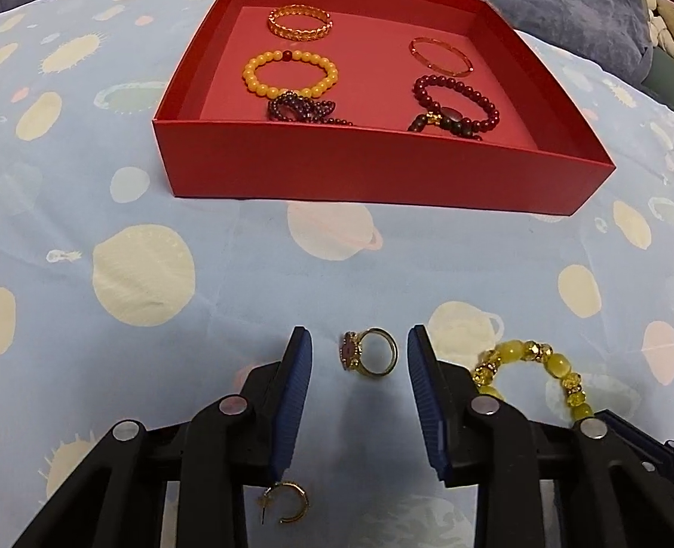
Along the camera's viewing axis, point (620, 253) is 200 millimetres out.
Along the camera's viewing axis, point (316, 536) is 112 millimetres out.
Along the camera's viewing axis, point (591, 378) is 155 millimetres out.
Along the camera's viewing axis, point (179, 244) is 157 millimetres out.
